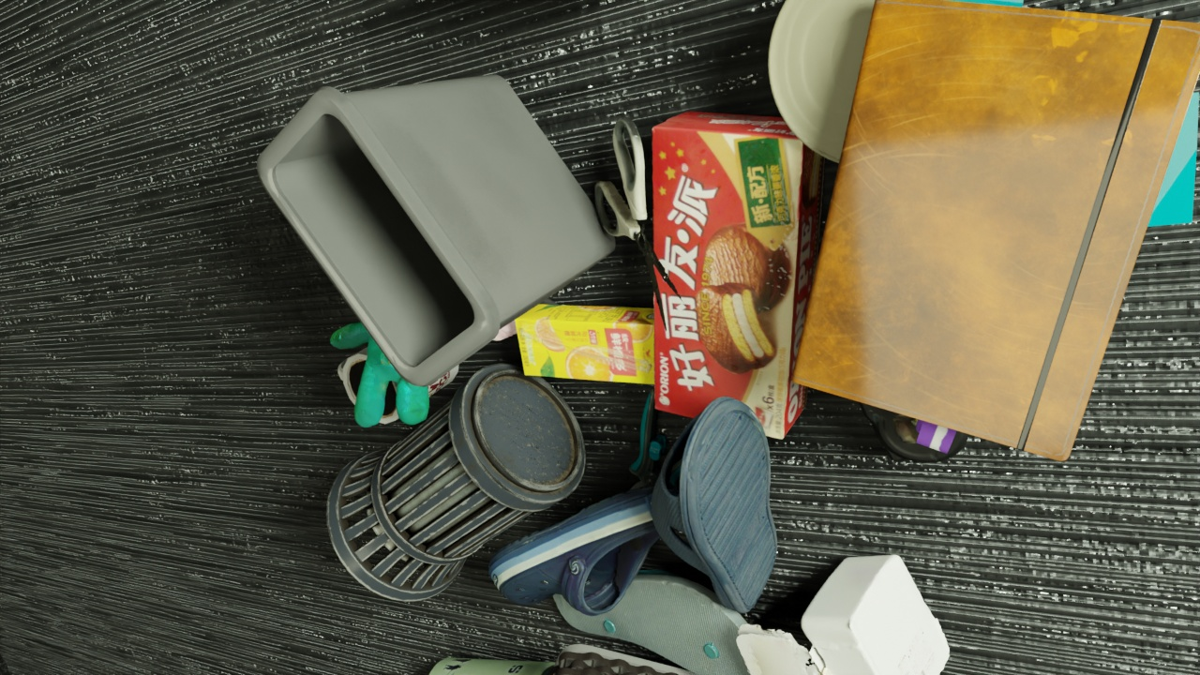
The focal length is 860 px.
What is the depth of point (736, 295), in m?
0.624
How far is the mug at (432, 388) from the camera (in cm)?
87.0
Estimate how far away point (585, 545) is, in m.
0.761
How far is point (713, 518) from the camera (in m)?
0.654
